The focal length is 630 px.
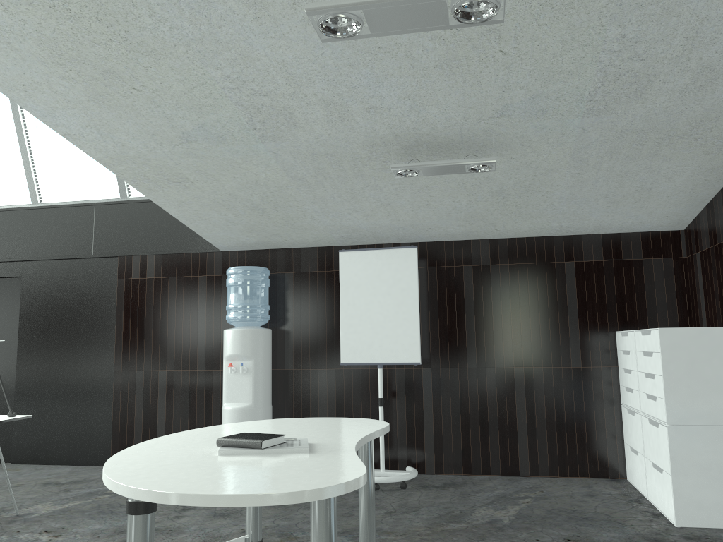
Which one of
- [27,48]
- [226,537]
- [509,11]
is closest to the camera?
[509,11]

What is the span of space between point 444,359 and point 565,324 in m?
1.05

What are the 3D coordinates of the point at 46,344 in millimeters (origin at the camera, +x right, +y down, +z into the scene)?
(-3085, 722, 6127)

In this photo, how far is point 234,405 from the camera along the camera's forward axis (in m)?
5.21

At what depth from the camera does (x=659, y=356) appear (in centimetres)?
385

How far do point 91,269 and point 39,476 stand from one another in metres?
1.93

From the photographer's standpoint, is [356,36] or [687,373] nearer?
[356,36]

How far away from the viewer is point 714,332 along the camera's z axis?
3764mm

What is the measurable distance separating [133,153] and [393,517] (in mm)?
2838

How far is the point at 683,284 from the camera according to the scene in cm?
507

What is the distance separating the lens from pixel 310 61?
9.70 ft

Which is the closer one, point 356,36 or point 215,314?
point 356,36

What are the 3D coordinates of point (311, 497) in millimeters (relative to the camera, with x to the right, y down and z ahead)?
(-126, 571, 1579)

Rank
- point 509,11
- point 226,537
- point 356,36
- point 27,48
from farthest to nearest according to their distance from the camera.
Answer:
1. point 226,537
2. point 27,48
3. point 509,11
4. point 356,36

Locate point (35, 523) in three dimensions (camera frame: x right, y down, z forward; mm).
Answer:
(-2090, 1619, 4017)

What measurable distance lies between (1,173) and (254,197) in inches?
135

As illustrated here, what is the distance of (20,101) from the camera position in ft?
10.9

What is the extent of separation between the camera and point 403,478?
4.78m

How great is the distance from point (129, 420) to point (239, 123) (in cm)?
355

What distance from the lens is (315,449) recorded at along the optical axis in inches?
85.3

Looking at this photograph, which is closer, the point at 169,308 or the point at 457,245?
the point at 457,245

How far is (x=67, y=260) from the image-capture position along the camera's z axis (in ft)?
20.4

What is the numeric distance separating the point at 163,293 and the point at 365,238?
2030 millimetres
